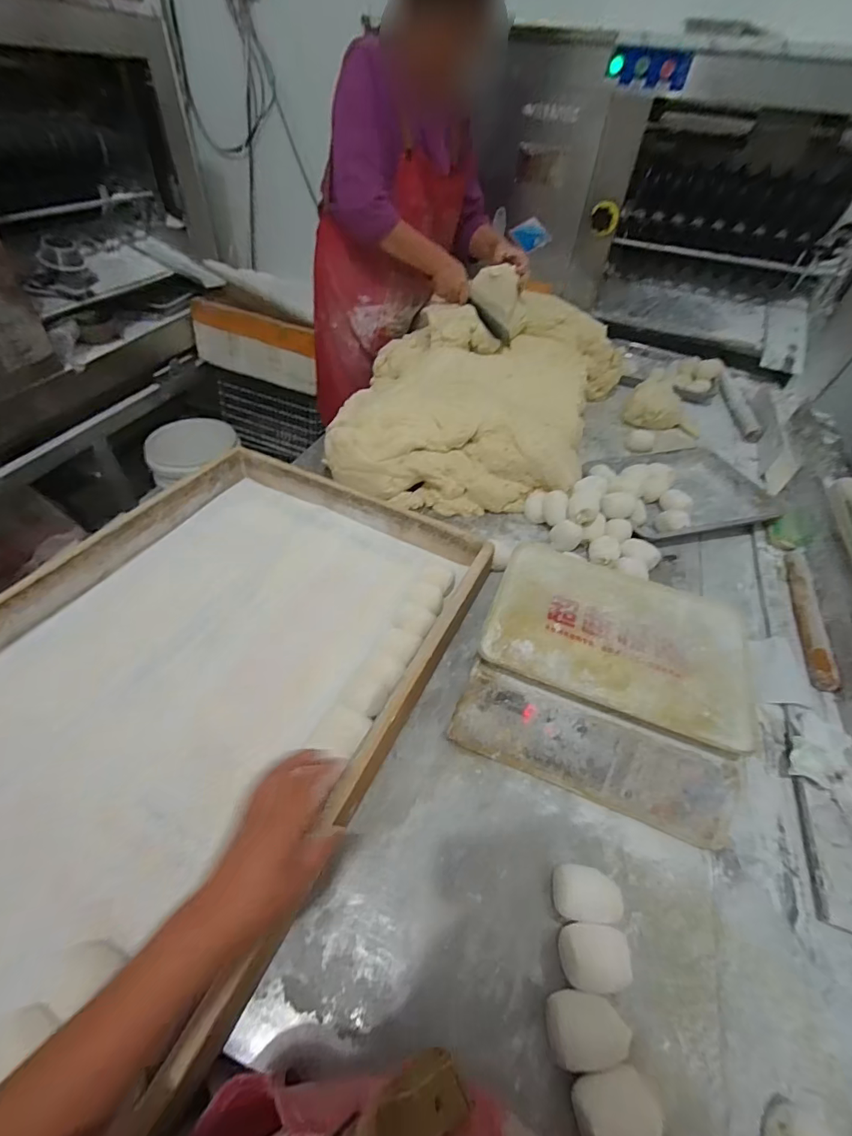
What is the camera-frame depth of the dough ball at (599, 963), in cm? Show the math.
Opposite edges: (559, 958), (631, 958)
True size parallel to the image plane ≈ 7.0 cm
Size in pixels = 631 − 559 = 72 px
Focal length ≈ 460 px
Depth = focal length × true size / size in pixels = 460 × 7.0 / 72 = 44.7 cm
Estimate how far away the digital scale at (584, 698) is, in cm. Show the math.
Opposite edges: (478, 646), (756, 742)
True size parallel to the image plane ≈ 40.2 cm
Size in pixels = √((756 − 478)² + (742 − 646)²) = 294 px
Depth = focal length × true size / size in pixels = 460 × 40.2 / 294 = 62.9 cm
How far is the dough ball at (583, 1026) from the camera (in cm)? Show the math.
Opposite edges: (547, 1031), (631, 1031)
True size parallel to the image plane ≈ 7.6 cm
Size in pixels = 631 − 547 = 84 px
Depth = focal length × true size / size in pixels = 460 × 7.6 / 84 = 41.6 cm
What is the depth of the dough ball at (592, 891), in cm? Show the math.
Opposite edges: (552, 894), (622, 895)
True size parallel to the image plane ≈ 7.3 cm
Size in pixels = √((622 − 552)² + (895 − 894)²) = 70 px
Depth = focal length × true size / size in pixels = 460 × 7.3 / 70 = 48.0 cm
